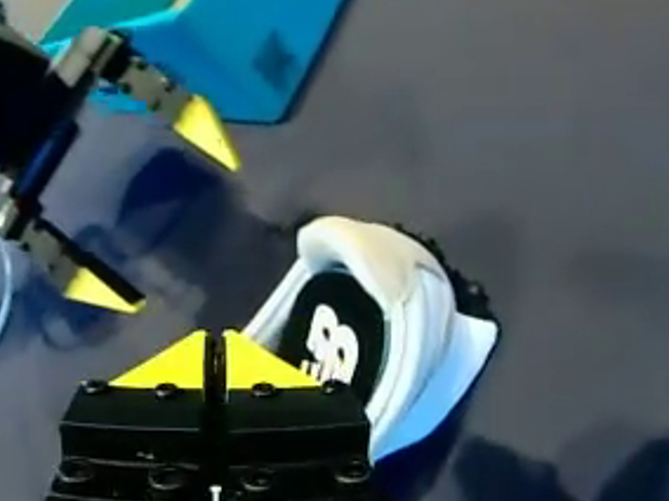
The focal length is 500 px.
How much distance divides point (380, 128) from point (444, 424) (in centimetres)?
22.1

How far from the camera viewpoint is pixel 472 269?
11.46 inches

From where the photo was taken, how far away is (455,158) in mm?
327

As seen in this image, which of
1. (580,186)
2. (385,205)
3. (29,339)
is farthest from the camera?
(29,339)

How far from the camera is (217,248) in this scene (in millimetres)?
401

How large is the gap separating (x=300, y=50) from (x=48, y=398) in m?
0.42

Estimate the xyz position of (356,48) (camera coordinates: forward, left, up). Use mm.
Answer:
(424, -25, 180)

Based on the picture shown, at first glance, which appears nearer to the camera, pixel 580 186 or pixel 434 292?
pixel 434 292

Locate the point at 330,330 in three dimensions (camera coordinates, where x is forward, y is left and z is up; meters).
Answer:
(0.229, 0.001, -0.037)

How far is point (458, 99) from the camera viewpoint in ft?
1.14

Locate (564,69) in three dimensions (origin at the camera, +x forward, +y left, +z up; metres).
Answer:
(0.308, -0.168, 0.115)

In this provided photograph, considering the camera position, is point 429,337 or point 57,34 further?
point 57,34

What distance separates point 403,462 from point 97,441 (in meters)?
0.22

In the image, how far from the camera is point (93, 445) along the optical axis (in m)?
0.07

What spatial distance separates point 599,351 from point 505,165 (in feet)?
0.44

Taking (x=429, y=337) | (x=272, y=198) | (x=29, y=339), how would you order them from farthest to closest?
(x=29, y=339), (x=272, y=198), (x=429, y=337)

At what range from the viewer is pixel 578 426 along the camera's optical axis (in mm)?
223

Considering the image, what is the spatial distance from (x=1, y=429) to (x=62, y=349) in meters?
0.13

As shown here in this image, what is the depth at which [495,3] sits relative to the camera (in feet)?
1.19

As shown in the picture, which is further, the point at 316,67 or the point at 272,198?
the point at 316,67

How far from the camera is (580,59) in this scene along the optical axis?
30.4 cm

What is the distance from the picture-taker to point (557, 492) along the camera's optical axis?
213mm

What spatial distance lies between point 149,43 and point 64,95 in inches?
7.28
